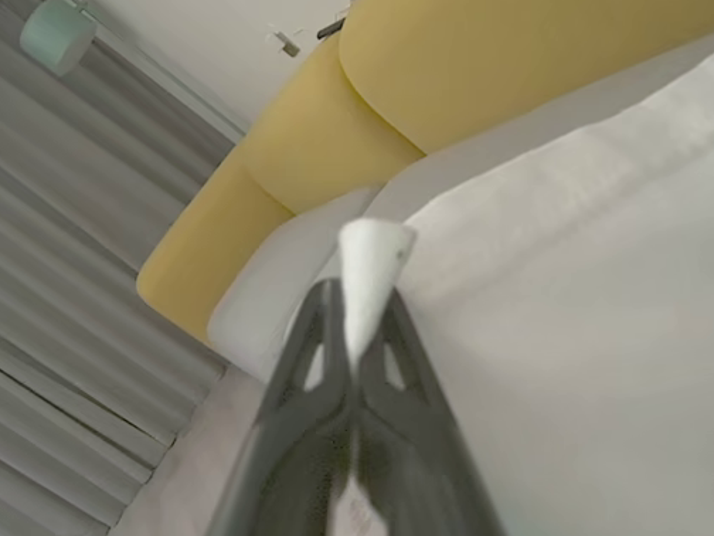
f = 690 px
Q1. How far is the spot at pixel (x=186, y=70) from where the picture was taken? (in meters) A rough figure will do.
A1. 3.0

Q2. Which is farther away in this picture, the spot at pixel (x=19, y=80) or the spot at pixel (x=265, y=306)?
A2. spot at pixel (x=19, y=80)

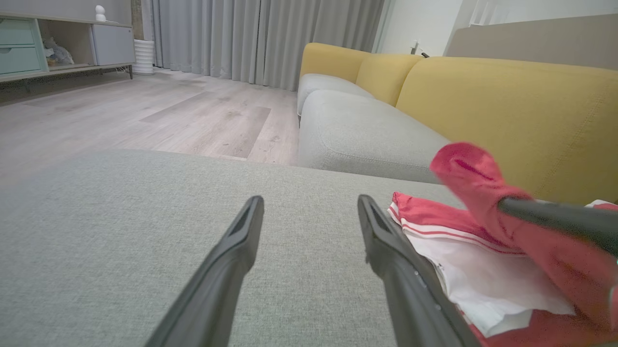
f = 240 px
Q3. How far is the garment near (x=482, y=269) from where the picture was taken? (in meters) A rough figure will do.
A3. 0.2

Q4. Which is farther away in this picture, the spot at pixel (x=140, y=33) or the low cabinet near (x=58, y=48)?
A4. spot at pixel (x=140, y=33)

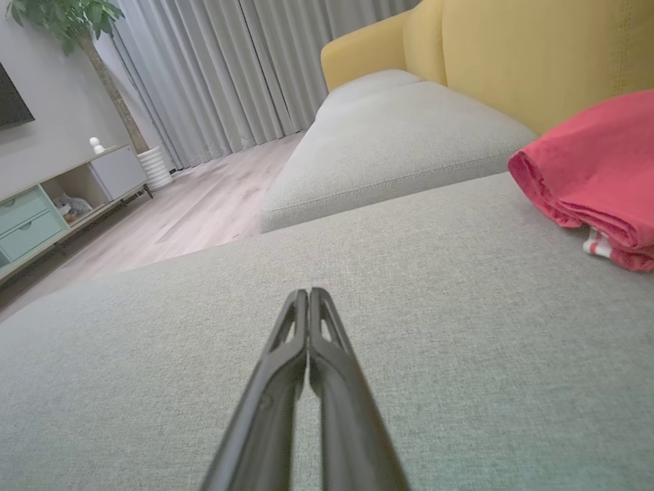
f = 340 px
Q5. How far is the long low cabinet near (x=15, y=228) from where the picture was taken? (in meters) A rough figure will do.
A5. 1.7

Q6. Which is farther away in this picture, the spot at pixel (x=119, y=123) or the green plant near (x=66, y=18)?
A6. spot at pixel (x=119, y=123)

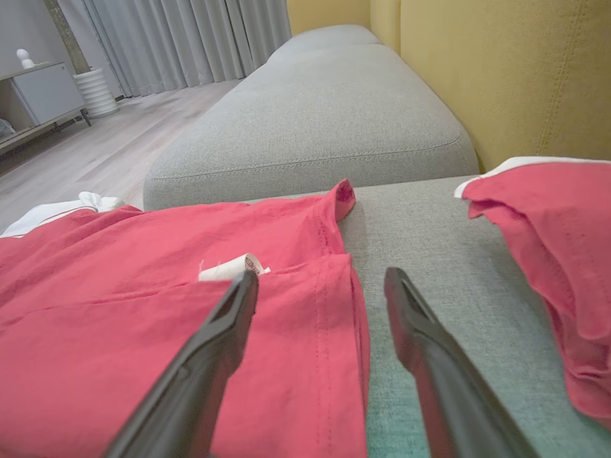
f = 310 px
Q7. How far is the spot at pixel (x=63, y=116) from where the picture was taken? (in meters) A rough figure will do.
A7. 2.4

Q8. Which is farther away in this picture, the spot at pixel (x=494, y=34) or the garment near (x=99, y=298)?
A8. spot at pixel (x=494, y=34)

